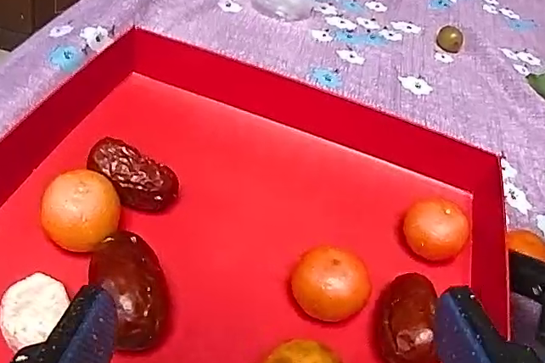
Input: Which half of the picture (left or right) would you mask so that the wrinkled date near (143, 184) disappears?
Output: Left
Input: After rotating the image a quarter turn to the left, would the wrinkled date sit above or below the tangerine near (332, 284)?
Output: Below
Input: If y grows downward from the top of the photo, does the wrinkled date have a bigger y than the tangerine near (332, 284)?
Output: No
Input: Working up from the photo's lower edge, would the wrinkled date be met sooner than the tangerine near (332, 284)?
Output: No
